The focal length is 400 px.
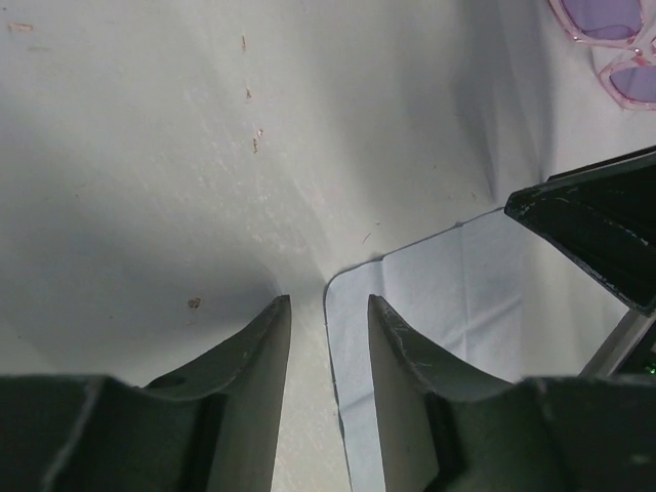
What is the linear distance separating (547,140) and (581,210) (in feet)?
0.23

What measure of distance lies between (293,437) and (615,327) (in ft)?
1.04

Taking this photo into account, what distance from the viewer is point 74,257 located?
4.38 inches

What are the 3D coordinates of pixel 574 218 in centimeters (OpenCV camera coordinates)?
(11.0, -1.4, 18.0)

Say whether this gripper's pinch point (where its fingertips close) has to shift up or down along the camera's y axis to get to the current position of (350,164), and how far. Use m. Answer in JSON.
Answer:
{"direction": "up", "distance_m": 0.051}

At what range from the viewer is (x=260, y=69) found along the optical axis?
0.13m

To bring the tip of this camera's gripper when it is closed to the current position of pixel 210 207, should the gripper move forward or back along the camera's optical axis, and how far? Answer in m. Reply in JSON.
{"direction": "back", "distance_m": 0.020}

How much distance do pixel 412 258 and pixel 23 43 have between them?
154mm

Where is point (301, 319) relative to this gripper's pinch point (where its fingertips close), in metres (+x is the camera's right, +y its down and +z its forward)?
(-0.010, 0.010, 0.010)

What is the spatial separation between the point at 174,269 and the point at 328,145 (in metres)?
0.07

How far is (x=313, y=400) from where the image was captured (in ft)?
0.56

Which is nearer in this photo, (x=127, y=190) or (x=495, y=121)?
(x=127, y=190)

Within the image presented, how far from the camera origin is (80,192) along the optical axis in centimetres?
10.9

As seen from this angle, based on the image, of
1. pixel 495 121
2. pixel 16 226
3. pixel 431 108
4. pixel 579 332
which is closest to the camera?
pixel 16 226

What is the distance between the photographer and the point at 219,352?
9.2 cm

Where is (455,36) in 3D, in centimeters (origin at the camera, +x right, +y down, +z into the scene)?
(5.4, -9.3, 17.4)

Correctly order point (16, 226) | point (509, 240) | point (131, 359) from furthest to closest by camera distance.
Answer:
point (509, 240) → point (131, 359) → point (16, 226)

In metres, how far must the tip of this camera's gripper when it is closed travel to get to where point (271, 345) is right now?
0.05

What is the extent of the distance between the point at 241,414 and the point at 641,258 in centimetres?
17.1

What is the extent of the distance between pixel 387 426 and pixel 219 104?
0.10m

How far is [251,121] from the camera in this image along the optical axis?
131 millimetres

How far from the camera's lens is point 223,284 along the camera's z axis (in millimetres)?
138

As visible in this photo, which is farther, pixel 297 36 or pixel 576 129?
pixel 576 129

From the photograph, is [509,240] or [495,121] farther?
[509,240]

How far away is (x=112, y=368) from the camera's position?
0.12 m

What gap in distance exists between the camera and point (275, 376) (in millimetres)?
111

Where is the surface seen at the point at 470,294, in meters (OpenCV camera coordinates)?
(0.076, 0.025, 0.217)
